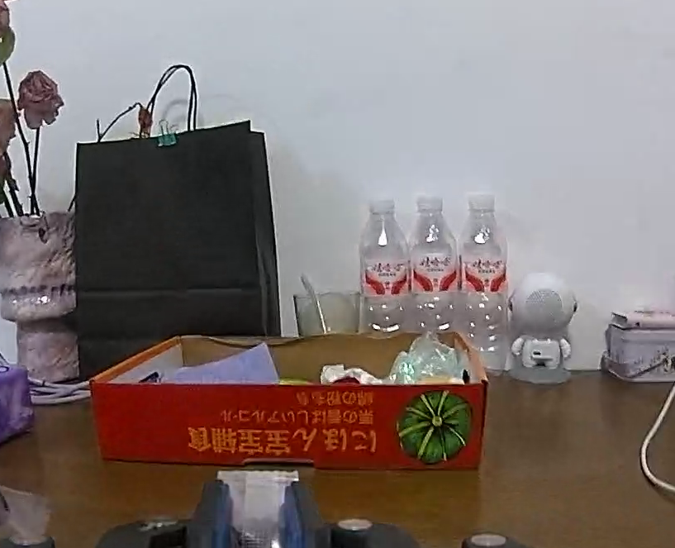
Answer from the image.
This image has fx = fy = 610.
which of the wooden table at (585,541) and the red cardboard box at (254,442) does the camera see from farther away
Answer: the red cardboard box
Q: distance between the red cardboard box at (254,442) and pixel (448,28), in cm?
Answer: 59.9 cm
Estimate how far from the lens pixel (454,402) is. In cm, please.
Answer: 45.3 cm
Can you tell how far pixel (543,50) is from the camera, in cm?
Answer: 76.2 cm
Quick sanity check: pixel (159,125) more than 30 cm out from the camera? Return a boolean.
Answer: true
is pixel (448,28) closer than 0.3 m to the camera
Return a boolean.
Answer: false
